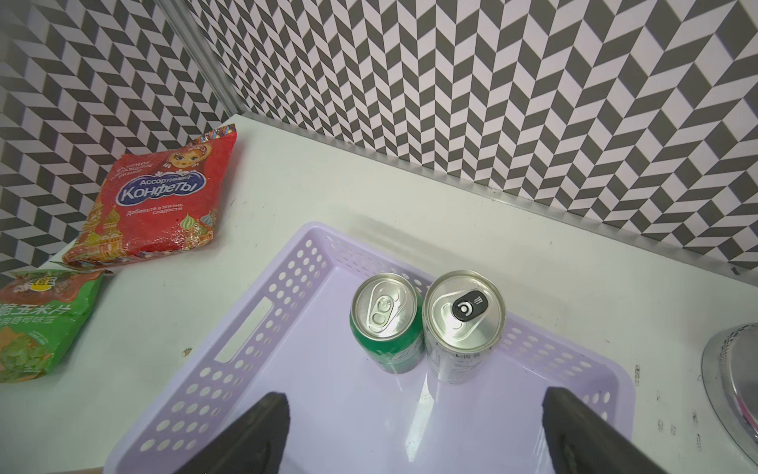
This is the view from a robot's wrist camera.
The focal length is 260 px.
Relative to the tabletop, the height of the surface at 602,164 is 8.3 centimetres.
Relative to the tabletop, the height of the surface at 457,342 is 14.4 centimetres.
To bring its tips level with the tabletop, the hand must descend 21.5 centimetres.
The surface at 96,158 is 5.7 centimetres above the tabletop.
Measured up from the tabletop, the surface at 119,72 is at 12.8 centimetres.
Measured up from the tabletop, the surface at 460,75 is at 14.8 centimetres.
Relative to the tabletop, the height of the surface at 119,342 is 0.0 centimetres.
